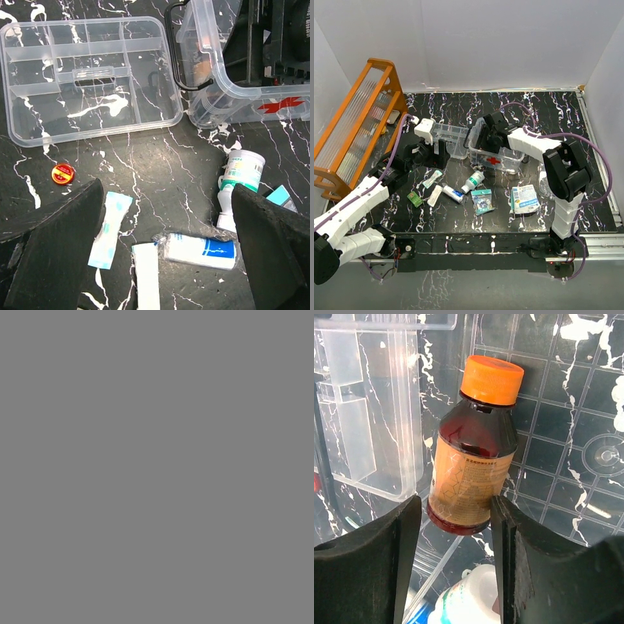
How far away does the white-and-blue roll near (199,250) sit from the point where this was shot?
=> 28 cm
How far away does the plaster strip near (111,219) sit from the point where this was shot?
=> 30 cm
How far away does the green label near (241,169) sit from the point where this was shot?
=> 30 cm
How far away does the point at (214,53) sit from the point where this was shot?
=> 24 cm
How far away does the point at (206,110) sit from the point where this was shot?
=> 30 cm
